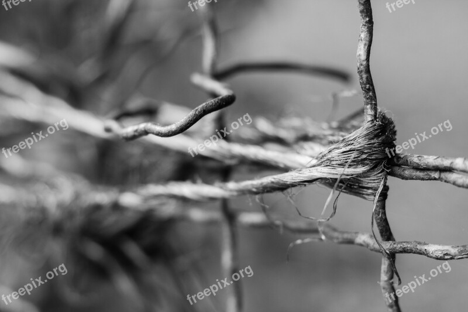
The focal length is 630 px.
The knot of fibers located at x=326, y=169 is at a depth of 120 mm.
